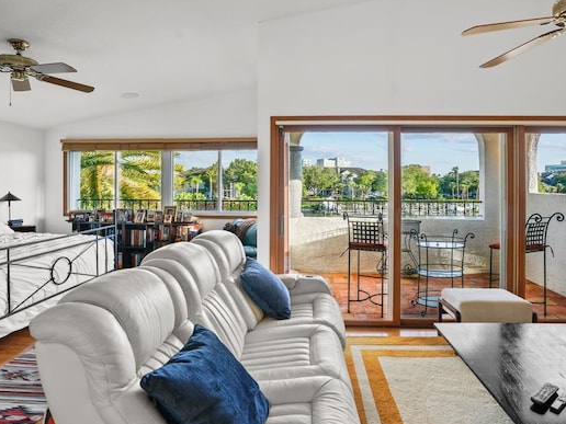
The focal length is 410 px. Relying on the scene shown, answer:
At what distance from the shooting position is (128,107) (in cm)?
639

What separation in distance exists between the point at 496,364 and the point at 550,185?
2594mm

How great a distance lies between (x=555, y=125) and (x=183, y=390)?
4148 millimetres

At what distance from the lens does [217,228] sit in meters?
6.48

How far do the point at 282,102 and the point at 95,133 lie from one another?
4.05 m

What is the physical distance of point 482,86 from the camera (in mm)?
3787

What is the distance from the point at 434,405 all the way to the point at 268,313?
119 centimetres

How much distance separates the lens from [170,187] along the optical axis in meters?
6.66

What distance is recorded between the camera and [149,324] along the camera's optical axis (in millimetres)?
1511

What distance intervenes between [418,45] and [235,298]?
2.88m

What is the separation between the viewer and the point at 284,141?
4.00 meters

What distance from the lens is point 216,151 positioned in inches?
259

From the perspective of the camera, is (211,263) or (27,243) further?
(27,243)

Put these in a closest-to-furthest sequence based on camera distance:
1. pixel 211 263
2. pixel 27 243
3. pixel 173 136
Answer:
1. pixel 211 263
2. pixel 27 243
3. pixel 173 136

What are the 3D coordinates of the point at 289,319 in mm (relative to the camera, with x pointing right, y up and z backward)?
(43, -730, -2825)

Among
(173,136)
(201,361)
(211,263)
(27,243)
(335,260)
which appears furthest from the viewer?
(173,136)

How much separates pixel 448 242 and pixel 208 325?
113 inches

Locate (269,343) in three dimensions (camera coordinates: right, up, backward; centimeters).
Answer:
(-8, -76, -242)

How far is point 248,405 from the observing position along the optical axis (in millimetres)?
1440

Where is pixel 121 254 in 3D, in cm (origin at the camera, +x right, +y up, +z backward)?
(-242, -64, -635)

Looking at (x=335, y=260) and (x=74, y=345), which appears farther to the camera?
(x=335, y=260)

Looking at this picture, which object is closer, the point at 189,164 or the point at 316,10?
the point at 316,10

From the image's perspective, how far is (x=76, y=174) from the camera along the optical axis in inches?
272
